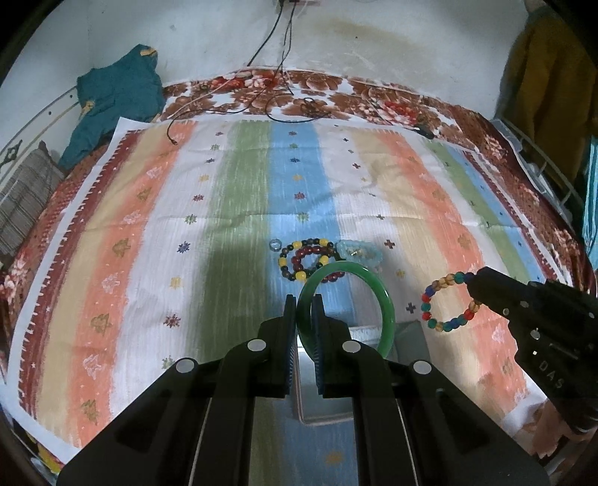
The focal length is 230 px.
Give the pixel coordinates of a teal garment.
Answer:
[116, 93]

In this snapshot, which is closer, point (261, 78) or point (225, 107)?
point (225, 107)

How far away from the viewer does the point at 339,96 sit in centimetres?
73.2

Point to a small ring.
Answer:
[275,244]

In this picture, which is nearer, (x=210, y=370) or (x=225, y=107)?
(x=210, y=370)

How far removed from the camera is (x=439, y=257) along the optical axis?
1.201ft

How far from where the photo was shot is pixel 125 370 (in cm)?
19.8

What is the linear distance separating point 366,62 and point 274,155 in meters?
0.718

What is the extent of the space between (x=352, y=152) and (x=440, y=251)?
32.1 centimetres

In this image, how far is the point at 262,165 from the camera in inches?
18.29

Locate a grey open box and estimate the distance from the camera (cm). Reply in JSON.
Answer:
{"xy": [411, 337], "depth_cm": 23.2}

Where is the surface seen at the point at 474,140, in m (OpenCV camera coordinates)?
(0.793, -0.493, 0.756)

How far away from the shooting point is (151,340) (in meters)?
0.232

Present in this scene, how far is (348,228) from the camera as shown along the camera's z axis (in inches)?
15.06

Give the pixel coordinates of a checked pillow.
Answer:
(26, 190)

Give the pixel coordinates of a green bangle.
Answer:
(387,305)

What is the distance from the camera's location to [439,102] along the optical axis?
2.680ft

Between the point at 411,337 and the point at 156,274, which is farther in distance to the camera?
the point at 156,274

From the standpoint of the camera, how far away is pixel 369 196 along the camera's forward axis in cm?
43.3

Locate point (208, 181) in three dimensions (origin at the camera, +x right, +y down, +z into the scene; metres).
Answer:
(-0.189, -0.129, 0.419)

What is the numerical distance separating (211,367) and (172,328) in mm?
230

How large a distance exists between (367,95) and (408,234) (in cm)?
68.5

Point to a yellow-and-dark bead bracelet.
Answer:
(295,257)
